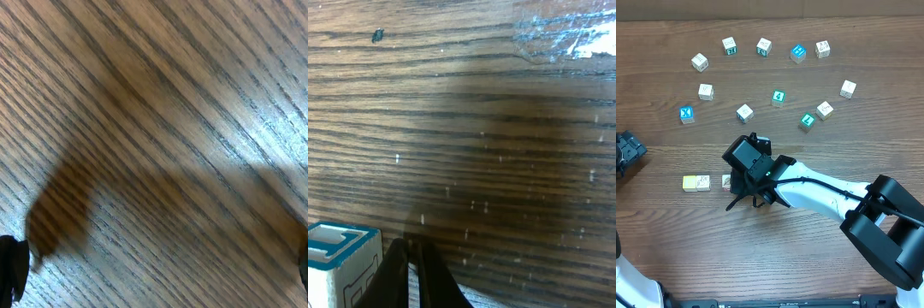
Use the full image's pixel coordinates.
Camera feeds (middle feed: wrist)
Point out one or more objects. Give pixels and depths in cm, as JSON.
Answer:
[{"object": "teal-topped block", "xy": [321, 262], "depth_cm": 7.7}]

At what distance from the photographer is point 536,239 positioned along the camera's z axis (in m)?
0.088

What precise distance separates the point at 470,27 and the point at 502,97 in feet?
0.075

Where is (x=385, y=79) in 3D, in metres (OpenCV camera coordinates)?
(-0.026, -0.025, 0.091)

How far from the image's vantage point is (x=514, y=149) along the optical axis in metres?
0.086

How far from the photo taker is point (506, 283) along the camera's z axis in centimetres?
9.3

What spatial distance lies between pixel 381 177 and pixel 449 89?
39 millimetres

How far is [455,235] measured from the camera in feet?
0.309

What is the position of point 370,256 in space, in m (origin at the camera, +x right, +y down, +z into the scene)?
(-0.032, 0.036, 0.093)

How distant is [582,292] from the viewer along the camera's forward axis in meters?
0.088

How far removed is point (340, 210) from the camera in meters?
0.104

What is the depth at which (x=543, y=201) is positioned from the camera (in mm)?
86

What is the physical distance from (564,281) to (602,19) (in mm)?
74

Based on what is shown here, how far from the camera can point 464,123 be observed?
88mm

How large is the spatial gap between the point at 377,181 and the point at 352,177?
0.036 feet
